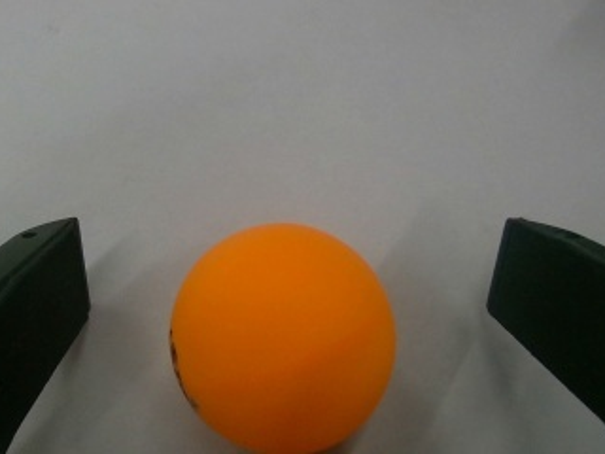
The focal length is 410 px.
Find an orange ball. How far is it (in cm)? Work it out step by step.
Position in the image: (284, 324)
Endpoints: (171, 338), (394, 338)
Apparent span = 394 - 171 = 223 px
True span ≈ 3.6 cm
Distance = focal length × true span / apparent span = 410 × 3.6 / 223 = 6.6 cm
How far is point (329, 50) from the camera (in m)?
0.140
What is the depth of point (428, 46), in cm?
14.4
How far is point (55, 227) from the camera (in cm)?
7.7
